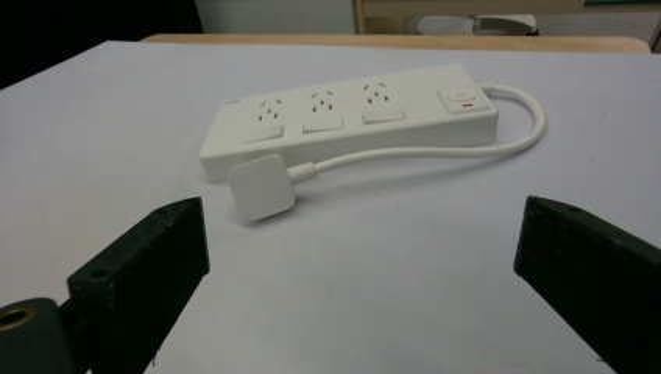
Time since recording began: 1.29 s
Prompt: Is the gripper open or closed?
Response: It is open.

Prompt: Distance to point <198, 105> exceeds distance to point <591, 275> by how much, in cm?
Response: 29.0 centimetres

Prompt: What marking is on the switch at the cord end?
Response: There is a small red mark on it.

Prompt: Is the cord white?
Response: Yes, the cord is white.

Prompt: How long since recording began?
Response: 1.29 seconds

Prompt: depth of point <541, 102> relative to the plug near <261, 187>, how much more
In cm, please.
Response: 6.1 centimetres

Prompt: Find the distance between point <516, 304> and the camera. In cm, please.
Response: 15.4 centimetres

